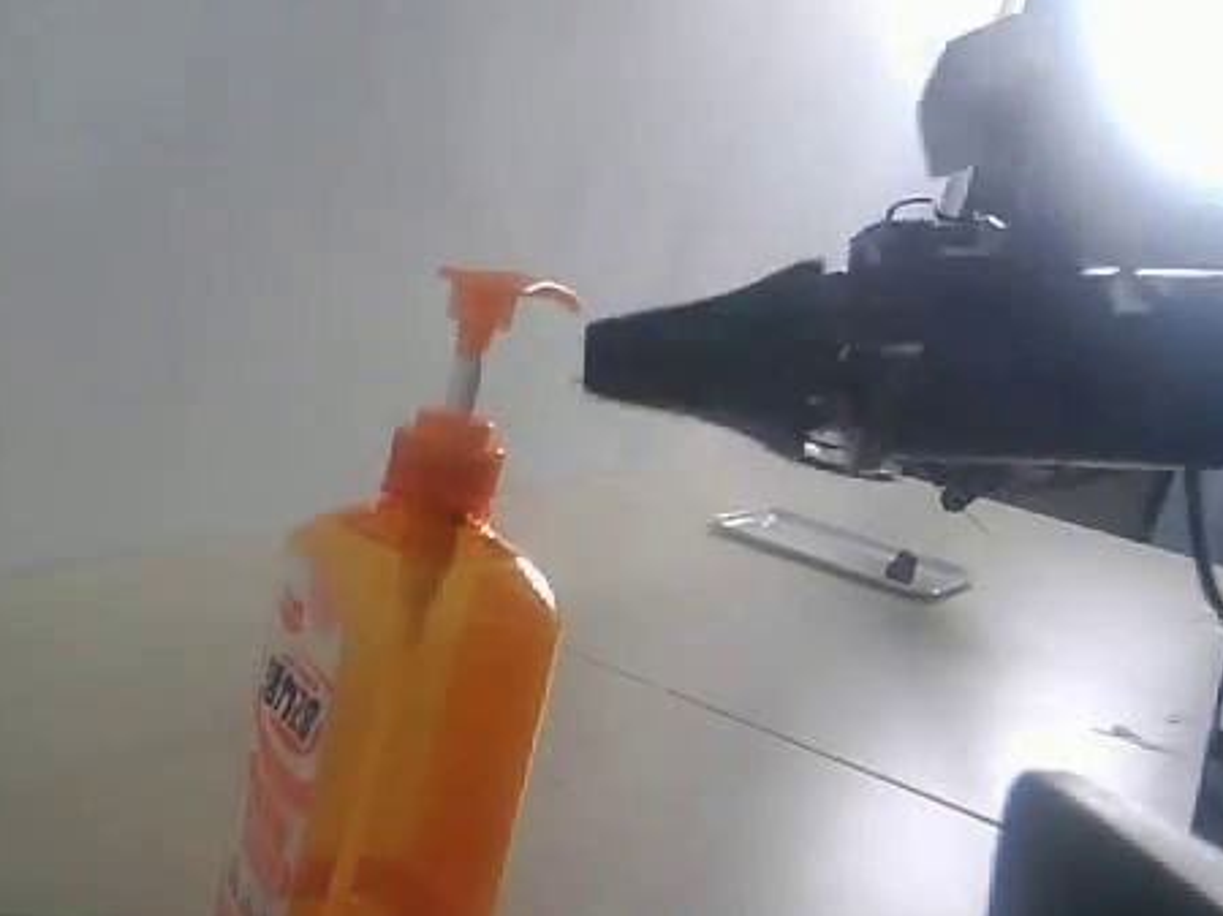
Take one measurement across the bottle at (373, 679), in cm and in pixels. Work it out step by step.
Actual size ≈ 8.1 cm
Opposite edges: (267, 654), (542, 719)
Apparent size = √((542 - 267)² + (719 - 654)²) = 283 px
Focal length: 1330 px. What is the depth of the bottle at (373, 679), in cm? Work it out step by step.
Depth = focal length × actual size / apparent size = 1330 × 8.1 / 283 = 38.1 cm
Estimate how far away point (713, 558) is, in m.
1.238
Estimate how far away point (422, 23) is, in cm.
100.4
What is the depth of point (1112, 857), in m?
0.103
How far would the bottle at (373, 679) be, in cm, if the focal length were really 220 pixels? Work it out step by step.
Depth = focal length × actual size / apparent size = 220 × 8.1 / 283 = 6.3 cm
